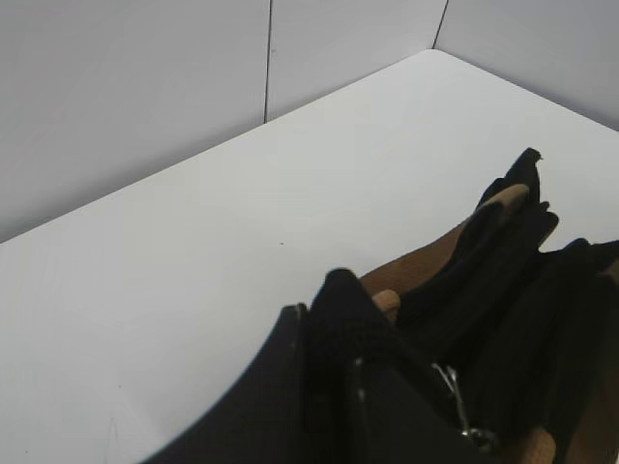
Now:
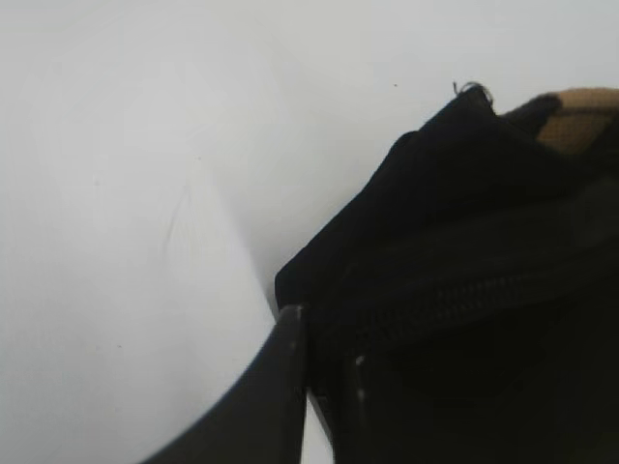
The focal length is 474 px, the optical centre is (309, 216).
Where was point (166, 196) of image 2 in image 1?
[96, 433]
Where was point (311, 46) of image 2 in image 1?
[197, 233]
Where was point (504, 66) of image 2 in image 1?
[362, 191]
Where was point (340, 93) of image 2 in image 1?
[233, 266]
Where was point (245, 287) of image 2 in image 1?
out of view
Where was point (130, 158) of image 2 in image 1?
[53, 408]
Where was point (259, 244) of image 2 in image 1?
hidden
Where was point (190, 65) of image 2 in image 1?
[90, 292]
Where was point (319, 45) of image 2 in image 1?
[204, 230]
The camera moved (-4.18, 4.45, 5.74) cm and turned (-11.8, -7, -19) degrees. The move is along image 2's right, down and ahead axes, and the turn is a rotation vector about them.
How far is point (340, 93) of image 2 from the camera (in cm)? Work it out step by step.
In image 1: (233, 266)
Lens distortion: small
With the camera's turn undone = (233, 266) rotated by (11.8, 7, 19) degrees = (295, 152)
Shift in y = 152 - 93 = 59 px
Pixels from centre = 152 - 216 = -64 px
Depth = (focal length * move down - pixels from centre * move ahead) / shift = (474 * 4.45 - (-64) * 5.74) / 59 = (2109.3 - (-367.36)) / 59 = 2476.66 / 59 = 42.0 cm
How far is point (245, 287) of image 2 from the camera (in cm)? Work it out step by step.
In image 1: out of view, so can't triangulate
Depth: about 30.2 cm
